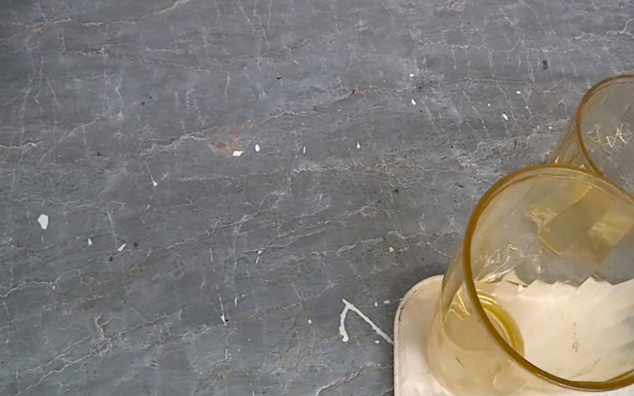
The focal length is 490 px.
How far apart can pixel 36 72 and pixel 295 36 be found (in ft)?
0.627

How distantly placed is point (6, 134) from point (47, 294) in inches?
4.66

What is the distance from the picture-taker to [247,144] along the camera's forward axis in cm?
36.5

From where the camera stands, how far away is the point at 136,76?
1.286 ft

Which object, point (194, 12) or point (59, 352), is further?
point (194, 12)

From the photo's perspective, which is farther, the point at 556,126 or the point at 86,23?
the point at 86,23

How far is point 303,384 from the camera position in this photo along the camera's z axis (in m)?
0.291

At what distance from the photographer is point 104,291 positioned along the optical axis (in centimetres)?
32.0

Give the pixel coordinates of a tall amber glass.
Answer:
(557, 283)

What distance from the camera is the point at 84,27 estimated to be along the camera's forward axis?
413 millimetres

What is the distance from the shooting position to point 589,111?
0.273 meters

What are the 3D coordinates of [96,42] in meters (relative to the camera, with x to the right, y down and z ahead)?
(-0.165, -0.109, 0.406)

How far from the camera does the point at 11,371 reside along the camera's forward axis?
30.0 cm

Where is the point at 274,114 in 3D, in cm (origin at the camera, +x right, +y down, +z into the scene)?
(-2.9, -5.7, 37.6)

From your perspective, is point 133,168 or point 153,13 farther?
point 153,13

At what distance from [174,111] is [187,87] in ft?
0.072

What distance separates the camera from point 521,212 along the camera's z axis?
203 mm

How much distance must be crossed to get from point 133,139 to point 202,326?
0.139m
